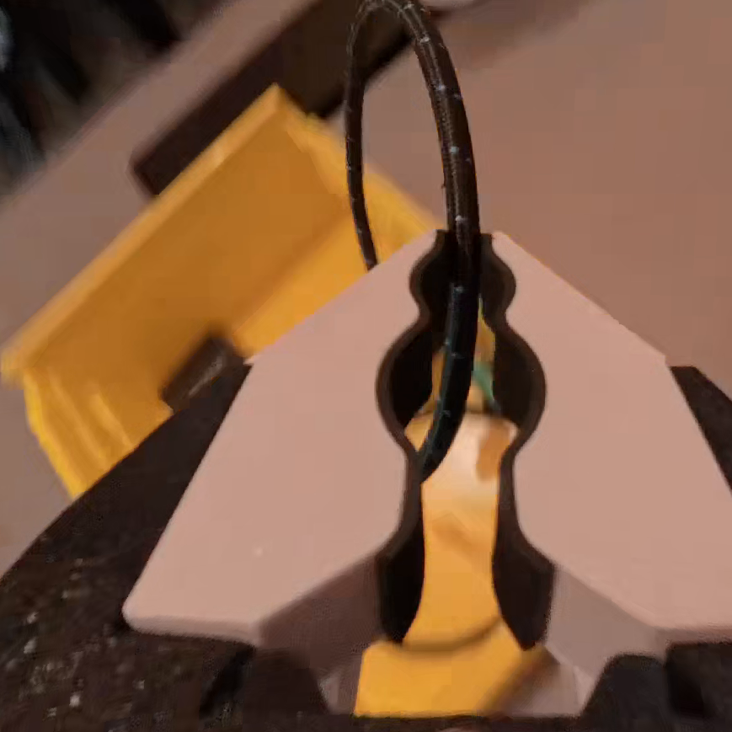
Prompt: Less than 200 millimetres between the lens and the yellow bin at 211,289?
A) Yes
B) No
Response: B)

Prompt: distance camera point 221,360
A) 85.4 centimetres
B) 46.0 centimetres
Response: B)

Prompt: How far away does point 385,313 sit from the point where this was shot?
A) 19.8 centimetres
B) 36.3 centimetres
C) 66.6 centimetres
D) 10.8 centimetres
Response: D)

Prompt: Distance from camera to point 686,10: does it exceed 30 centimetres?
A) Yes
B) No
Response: A)

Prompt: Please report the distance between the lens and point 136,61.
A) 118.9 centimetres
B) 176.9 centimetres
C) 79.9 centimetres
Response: B)

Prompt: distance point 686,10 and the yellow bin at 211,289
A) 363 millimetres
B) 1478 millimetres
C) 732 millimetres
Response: A)

